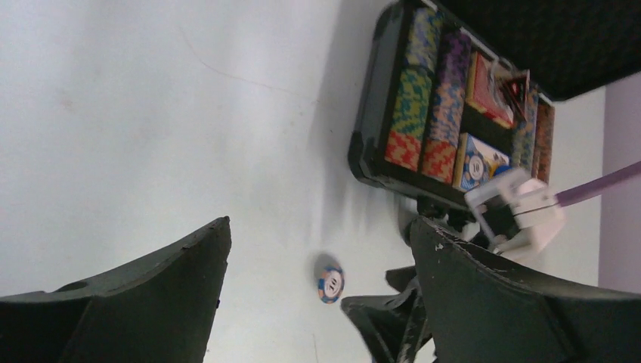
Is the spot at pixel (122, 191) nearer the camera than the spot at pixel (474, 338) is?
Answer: No.
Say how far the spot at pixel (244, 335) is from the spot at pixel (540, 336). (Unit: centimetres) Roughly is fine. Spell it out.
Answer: Twenty-eight centimetres.
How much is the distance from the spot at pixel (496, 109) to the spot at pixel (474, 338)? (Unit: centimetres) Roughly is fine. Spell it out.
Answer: Thirty-nine centimetres.
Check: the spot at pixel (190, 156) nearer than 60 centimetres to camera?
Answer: Yes.
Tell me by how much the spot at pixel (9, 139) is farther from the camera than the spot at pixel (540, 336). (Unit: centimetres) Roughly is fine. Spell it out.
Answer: Sixteen centimetres.
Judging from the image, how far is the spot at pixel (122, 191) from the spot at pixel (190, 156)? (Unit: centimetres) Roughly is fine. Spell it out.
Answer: Six centimetres.
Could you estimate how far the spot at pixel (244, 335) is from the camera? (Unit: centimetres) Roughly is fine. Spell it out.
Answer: Twenty-nine centimetres.
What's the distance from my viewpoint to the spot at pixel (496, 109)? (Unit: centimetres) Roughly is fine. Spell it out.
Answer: Forty-one centimetres.
